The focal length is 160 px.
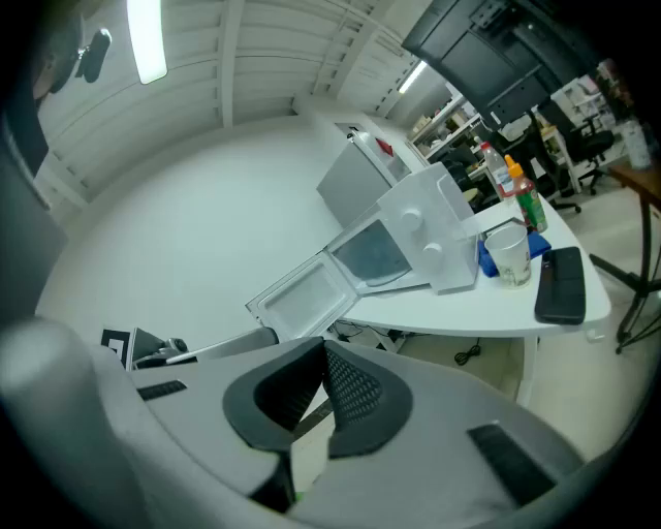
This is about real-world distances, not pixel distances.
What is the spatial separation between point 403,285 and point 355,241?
202 millimetres

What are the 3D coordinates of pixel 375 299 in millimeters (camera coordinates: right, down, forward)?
(155, 125, 527)

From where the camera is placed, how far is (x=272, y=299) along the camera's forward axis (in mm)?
495

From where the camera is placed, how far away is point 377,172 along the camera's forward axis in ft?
2.791

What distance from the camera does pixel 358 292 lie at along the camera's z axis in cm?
62.4

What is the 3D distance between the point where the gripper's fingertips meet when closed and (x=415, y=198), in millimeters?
281

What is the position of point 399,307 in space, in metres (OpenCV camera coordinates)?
(0.178, 0.116, 0.382)

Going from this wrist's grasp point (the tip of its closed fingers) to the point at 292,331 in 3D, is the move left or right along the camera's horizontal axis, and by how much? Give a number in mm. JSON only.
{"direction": "left", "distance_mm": 125}

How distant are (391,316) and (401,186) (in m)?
0.299

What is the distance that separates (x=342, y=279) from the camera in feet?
2.035

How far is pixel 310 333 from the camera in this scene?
1.716 feet

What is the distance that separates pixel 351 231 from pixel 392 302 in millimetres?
245

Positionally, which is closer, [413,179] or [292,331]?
[413,179]

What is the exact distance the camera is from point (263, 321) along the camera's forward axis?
46.3 cm

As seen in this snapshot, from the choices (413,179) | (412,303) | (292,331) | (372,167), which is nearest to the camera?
(413,179)

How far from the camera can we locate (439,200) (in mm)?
253

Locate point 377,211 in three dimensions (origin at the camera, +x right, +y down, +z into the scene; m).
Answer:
(0.116, -0.130, 0.372)

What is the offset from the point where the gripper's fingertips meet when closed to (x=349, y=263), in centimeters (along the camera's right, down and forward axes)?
(7.9, -5.0, 49.9)

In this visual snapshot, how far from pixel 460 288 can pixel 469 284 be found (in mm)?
27

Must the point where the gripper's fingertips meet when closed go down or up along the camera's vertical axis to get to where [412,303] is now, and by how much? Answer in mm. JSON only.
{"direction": "down", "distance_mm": 47}

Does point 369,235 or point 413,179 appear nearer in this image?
point 413,179

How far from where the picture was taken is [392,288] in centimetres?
46.3

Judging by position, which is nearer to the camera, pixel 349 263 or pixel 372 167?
pixel 349 263

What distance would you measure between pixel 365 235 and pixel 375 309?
0.751 ft

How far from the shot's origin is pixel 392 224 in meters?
0.338

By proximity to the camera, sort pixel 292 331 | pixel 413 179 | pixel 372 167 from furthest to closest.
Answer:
1. pixel 372 167
2. pixel 292 331
3. pixel 413 179

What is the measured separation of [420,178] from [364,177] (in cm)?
78.1
